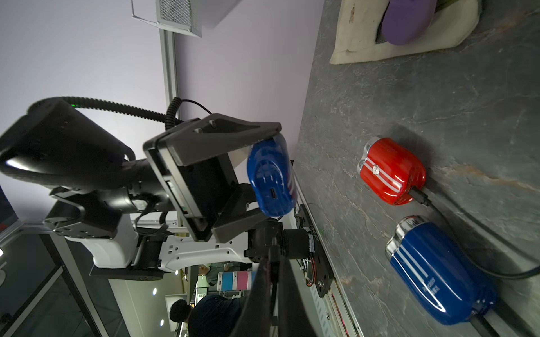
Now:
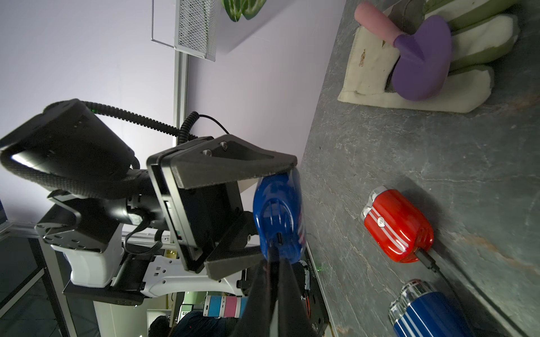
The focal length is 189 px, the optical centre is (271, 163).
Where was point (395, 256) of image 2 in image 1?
[390, 199]
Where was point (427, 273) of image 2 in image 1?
[420, 209]
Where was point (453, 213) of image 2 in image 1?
[444, 149]
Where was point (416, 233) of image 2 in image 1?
[408, 173]
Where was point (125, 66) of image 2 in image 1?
[110, 52]
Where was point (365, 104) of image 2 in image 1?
[357, 61]
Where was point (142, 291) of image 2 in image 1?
[159, 267]
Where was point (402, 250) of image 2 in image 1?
[397, 191]
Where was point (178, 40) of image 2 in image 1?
[160, 15]
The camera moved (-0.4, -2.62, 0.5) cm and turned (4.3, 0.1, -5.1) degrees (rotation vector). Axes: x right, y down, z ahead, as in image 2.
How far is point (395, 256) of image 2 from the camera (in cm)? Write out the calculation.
In image 1: (390, 199)
Lens distortion: small, but non-square pixels can throw off triangulation
Depth ≈ 18.8 cm
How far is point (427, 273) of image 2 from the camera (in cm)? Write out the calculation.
In image 1: (420, 209)
Lens distortion: small, but non-square pixels can throw off triangulation
Depth ≈ 18.1 cm
